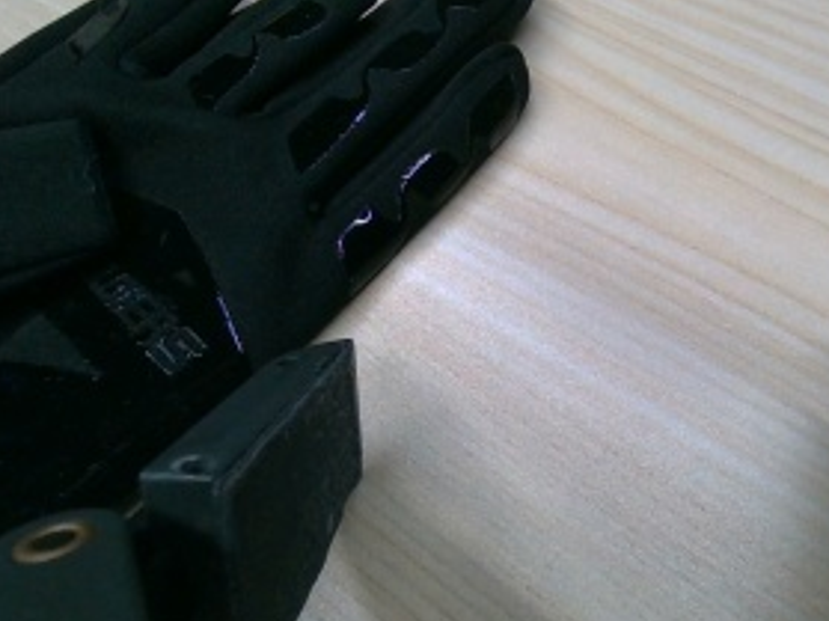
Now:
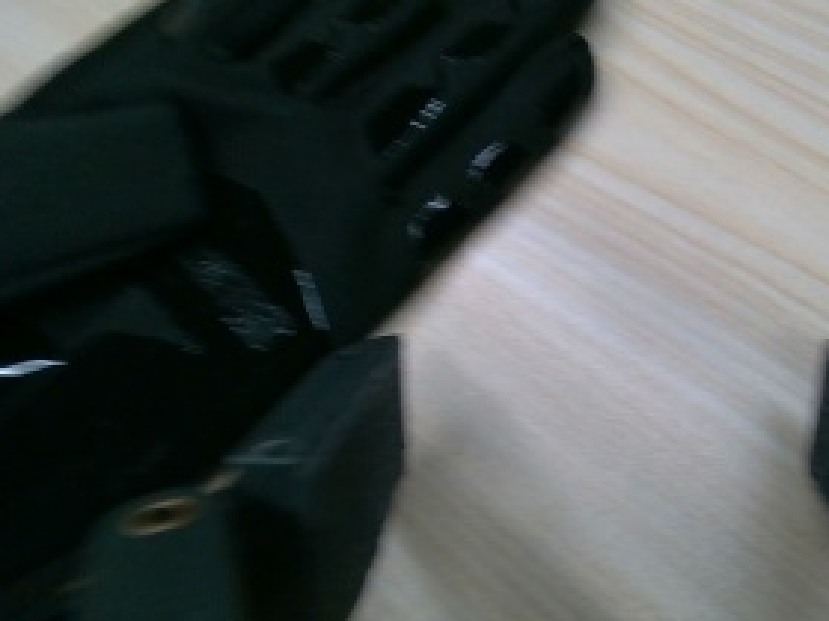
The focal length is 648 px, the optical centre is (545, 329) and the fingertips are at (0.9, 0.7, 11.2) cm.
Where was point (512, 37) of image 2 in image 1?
[441, 47]
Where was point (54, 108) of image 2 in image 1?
out of view
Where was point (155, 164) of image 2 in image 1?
[62, 185]
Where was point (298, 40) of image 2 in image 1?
[219, 55]
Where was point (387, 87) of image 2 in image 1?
[312, 100]
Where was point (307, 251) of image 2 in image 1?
[225, 271]
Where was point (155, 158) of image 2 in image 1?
[62, 178]
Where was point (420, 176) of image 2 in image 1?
[346, 190]
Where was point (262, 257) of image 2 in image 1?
[176, 278]
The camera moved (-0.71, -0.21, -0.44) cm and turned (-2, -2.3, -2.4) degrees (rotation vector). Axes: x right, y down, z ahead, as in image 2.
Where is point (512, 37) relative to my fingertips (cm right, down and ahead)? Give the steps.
Match in image 1: (441, 47)
Lens distortion: small
With the camera's turn undone = (441, 47) rotated by (2, 2.3, 2.4) degrees = (479, 18)
Disparity in x = 479 - 512 = -33 px
Pixels from centre = 479 - 545 = -66 px
Depth = (focal length * move right - pixels from centre * move ahead) / disparity = (648 * (-0.71) - (-66) * (-0.44)) / (-33) = (-460.08 - 29.04) / (-33) = -489.12 / (-33) = 14.8 cm
Right of the camera = (x - centre x) * depth / focal length = (512 - 545) * 14.8 / 648 = -0.8 cm
Down from the camera = (y - centre y) * depth / focal length = (37 - 329) * 14.8 / 648 = -6.7 cm
Offset = (right, down, depth) - fingertips = (-0.8, -6.7, 14.8) - (0.9, 0.7, 11.2) = (-1.7, -7.4, 3.6) cm
Between the fingers? no
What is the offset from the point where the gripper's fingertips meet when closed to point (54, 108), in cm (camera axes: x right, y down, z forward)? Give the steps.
Match in image 1: out of view, so can't triangulate
Depth ≈ 13.1 cm
Right of the camera = (x - centre x) * depth / focal length = (54 - 545) * 13.1 / 648 = -9.9 cm
Down from the camera = (y - centre y) * depth / focal length = (108 - 329) * 13.1 / 648 = -4.5 cm
Offset = (right, down, depth) - fingertips = (-9.9, -4.5, 13.1) - (0.9, 0.7, 11.2) = (-10.8, -5.2, 1.9) cm
Between the fingers? no
